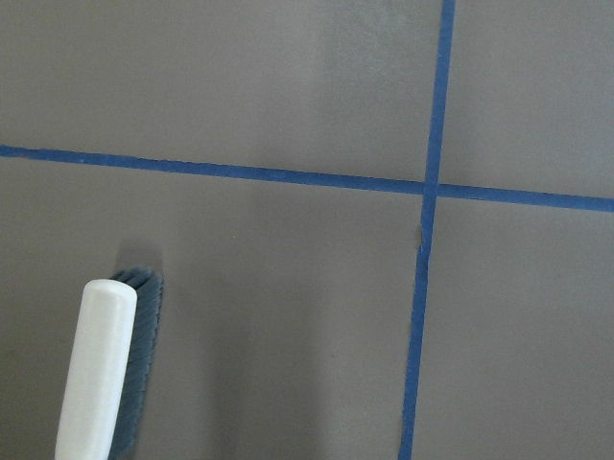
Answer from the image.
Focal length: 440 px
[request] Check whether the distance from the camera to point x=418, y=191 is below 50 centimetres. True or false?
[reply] True
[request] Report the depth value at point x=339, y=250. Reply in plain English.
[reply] As far as I can tell, point x=339, y=250 is 35.3 centimetres from the camera.
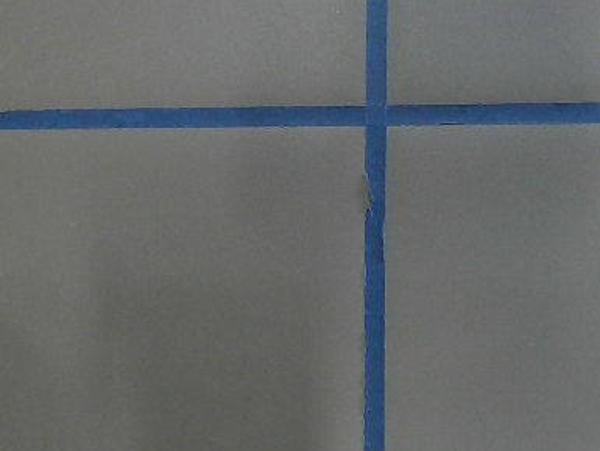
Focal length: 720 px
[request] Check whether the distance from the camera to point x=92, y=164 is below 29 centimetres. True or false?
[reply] False
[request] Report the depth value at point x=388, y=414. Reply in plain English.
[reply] As far as I can tell, point x=388, y=414 is 34.3 centimetres from the camera.
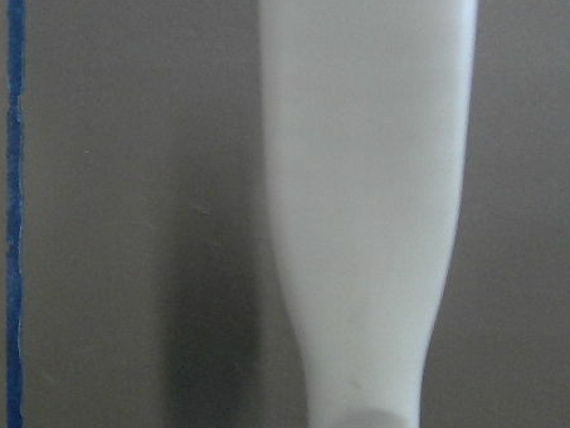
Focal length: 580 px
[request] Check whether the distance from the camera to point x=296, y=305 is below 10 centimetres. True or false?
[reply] False
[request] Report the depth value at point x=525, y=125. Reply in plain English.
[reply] As far as I can tell, point x=525, y=125 is 32.6 centimetres from the camera.
